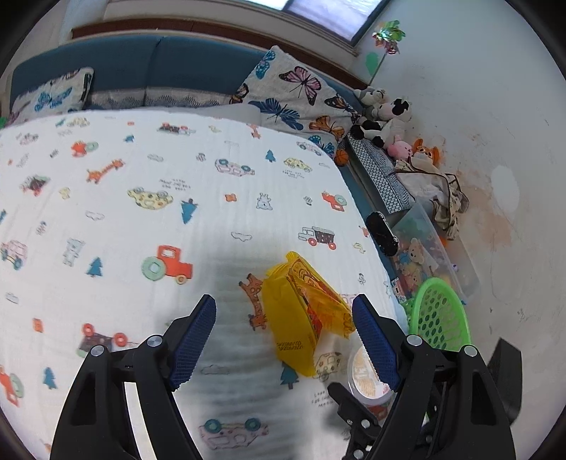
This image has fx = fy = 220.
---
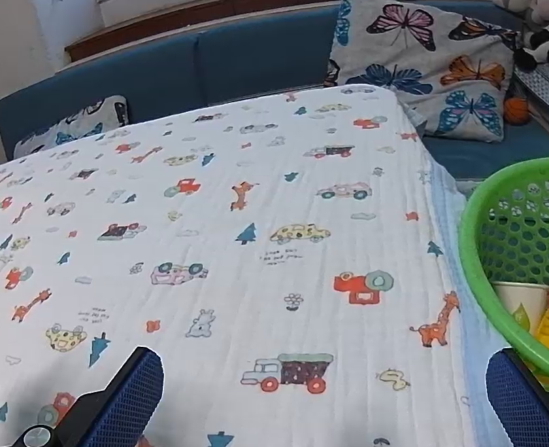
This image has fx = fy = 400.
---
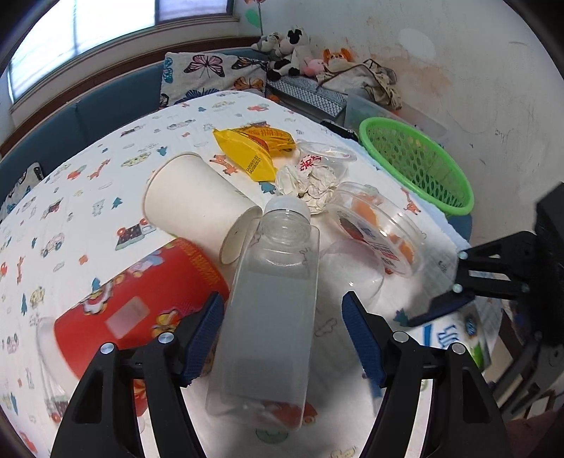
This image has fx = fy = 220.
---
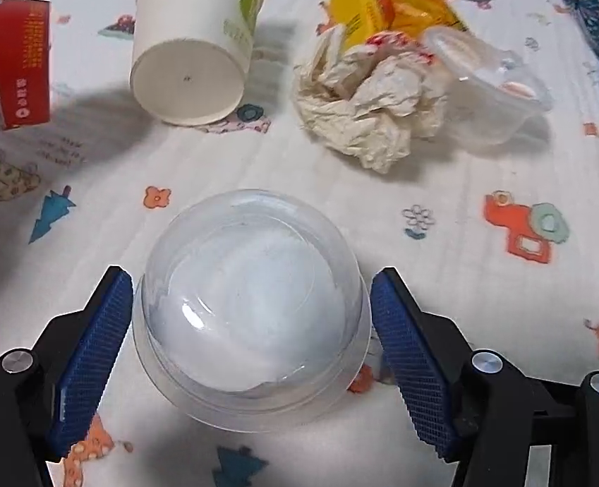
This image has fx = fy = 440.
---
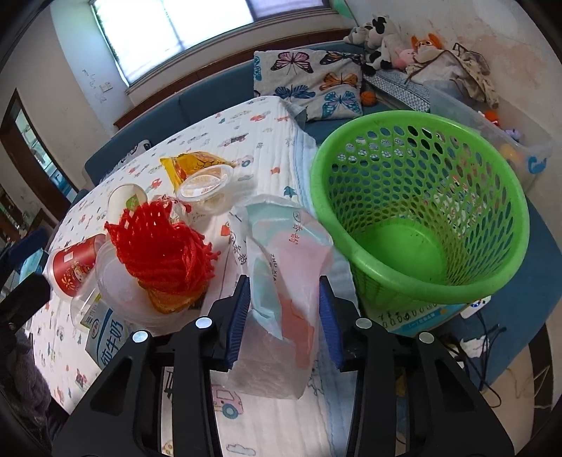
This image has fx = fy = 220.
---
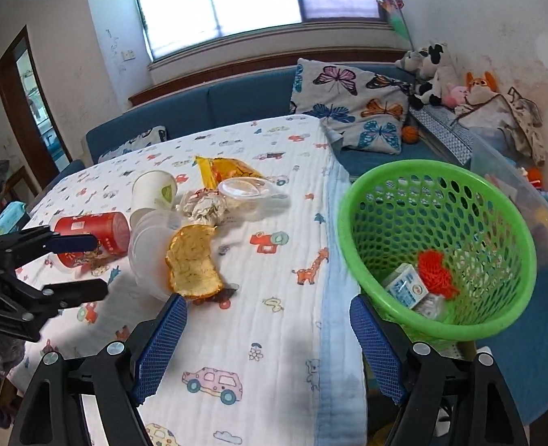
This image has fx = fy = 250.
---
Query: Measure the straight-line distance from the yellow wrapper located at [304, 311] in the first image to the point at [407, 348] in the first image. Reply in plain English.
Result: The real-world distance between the yellow wrapper located at [304, 311] in the first image and the point at [407, 348] in the first image is approximately 0.093 metres.
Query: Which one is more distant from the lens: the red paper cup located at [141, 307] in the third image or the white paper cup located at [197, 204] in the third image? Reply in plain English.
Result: Between the red paper cup located at [141, 307] in the third image and the white paper cup located at [197, 204] in the third image, the object deeper in the scene is the white paper cup.
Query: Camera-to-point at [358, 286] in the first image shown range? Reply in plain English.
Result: The photo places the point at [358, 286] in the first image shown at a depth of 0.248 metres.
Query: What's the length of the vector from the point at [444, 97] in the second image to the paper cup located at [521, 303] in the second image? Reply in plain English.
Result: As the crow flies, the point at [444, 97] in the second image to the paper cup located at [521, 303] in the second image is 0.889 metres.
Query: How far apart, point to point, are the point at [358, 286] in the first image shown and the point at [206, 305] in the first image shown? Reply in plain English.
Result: Straight-line distance, the point at [358, 286] in the first image shown to the point at [206, 305] in the first image shown: 0.196 metres.
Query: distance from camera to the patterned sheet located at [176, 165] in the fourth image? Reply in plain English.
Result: The patterned sheet located at [176, 165] in the fourth image appears at a camera distance of 0.187 metres.
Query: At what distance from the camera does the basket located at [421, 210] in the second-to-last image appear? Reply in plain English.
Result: Along the camera's viewing axis, the basket located at [421, 210] in the second-to-last image is 0.354 metres out.
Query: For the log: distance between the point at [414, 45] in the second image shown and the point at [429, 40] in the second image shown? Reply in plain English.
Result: distance from the point at [414, 45] in the second image shown to the point at [429, 40] in the second image shown is roughly 0.054 metres
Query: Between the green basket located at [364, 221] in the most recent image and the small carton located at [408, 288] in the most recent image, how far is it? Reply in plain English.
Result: A straight line from the small carton located at [408, 288] in the most recent image to the green basket located at [364, 221] in the most recent image would be 0.149 metres long.
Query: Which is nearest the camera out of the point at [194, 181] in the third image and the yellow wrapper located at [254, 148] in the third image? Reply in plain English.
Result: Measured from the camera, the closer of the point at [194, 181] in the third image and the yellow wrapper located at [254, 148] in the third image is the point at [194, 181] in the third image.
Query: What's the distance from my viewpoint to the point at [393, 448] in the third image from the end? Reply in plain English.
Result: The estimated depth of the point at [393, 448] in the third image from the end from the camera is 0.128 metres.
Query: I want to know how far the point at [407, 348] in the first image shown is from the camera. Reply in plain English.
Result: The z-distance from the camera to the point at [407, 348] in the first image shown is 0.066 metres.
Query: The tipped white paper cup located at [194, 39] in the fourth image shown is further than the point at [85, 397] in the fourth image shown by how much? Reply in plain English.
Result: The tipped white paper cup located at [194, 39] in the fourth image shown is farther from the camera than the point at [85, 397] in the fourth image shown by 0.080 metres.
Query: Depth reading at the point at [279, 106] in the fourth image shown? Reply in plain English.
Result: Relative to the camera, the point at [279, 106] in the fourth image shown sits at a depth of 0.208 metres.
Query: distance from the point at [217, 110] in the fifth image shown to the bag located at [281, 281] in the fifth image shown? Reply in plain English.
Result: Straight-line distance, the point at [217, 110] in the fifth image shown to the bag located at [281, 281] in the fifth image shown: 1.273 metres.
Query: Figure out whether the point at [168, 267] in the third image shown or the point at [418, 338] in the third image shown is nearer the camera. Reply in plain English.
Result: Between the point at [168, 267] in the third image shown and the point at [418, 338] in the third image shown, the nearer to the camera turns out to be the point at [168, 267] in the third image shown.
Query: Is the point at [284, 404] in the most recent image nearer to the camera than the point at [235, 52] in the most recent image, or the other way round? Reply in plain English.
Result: Measured from the camera, the closer of the point at [235, 52] in the most recent image and the point at [284, 404] in the most recent image is the point at [284, 404] in the most recent image.
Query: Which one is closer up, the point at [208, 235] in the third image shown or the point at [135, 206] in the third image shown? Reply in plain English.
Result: The nearer to the camera, of the point at [208, 235] in the third image shown and the point at [135, 206] in the third image shown, is the point at [208, 235] in the third image shown.
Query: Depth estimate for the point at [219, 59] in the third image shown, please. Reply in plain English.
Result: The point at [219, 59] in the third image shown sits 0.790 metres from the camera.
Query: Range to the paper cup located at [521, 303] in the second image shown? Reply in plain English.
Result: The depth of the paper cup located at [521, 303] in the second image shown is 0.318 metres.
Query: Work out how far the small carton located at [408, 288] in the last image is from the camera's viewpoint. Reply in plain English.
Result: The small carton located at [408, 288] in the last image sits 0.361 metres from the camera.
